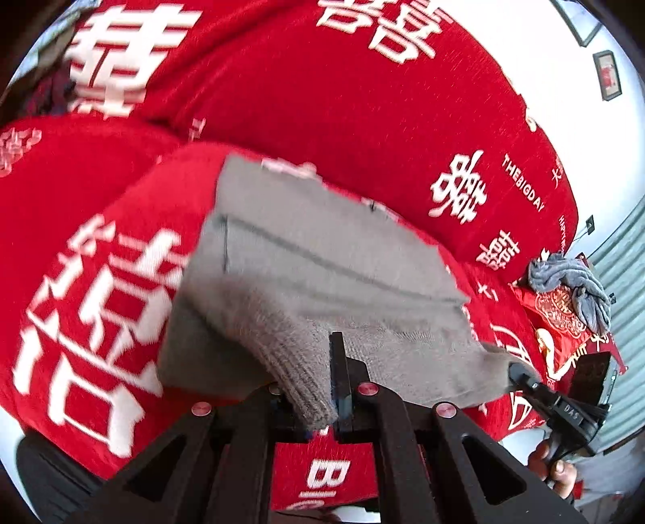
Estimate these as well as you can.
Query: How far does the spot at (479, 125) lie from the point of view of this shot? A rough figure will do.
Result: approximately 429mm
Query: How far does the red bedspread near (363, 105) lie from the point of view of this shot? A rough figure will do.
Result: approximately 376mm
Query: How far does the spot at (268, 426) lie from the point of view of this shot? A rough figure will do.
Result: approximately 63mm
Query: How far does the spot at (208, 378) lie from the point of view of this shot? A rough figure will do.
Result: approximately 146mm
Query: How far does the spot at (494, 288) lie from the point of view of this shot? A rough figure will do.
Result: approximately 683mm
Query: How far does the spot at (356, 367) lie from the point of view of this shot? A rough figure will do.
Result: approximately 95mm
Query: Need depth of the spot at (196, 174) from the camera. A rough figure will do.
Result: approximately 295mm
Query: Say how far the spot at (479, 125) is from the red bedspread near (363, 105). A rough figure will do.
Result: approximately 309mm
